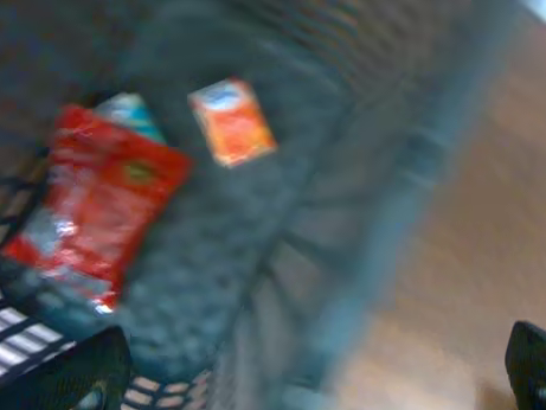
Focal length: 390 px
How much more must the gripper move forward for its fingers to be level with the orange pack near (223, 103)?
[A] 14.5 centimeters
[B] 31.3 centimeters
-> B
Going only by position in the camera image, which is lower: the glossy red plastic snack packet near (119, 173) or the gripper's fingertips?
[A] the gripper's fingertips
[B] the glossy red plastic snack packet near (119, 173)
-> A
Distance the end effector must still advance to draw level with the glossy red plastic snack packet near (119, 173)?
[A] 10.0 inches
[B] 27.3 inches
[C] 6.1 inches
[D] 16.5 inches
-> A
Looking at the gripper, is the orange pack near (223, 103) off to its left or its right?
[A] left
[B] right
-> A
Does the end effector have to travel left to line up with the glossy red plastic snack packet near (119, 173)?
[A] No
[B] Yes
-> B
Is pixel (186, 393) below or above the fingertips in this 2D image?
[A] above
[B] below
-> B
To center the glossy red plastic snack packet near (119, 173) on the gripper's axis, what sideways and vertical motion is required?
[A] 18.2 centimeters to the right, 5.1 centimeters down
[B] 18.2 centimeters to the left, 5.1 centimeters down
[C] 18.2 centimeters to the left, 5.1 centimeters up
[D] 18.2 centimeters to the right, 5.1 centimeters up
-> B
